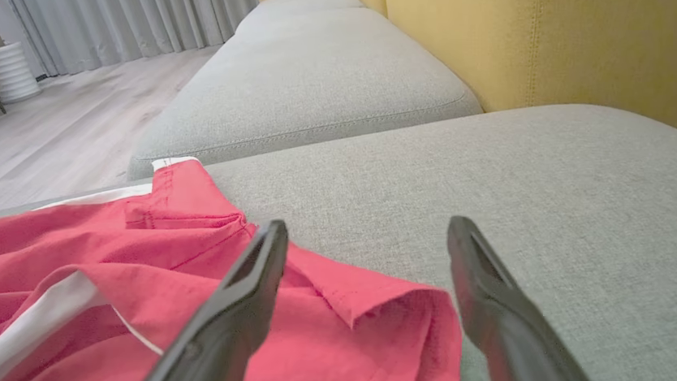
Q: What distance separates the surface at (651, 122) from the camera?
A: The surface at (651, 122) sits 378 millimetres from the camera.
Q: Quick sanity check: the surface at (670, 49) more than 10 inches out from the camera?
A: yes
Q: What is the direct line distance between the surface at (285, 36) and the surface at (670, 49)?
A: distance from the surface at (285, 36) to the surface at (670, 49) is roughly 817 millimetres
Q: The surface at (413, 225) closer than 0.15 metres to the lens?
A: no
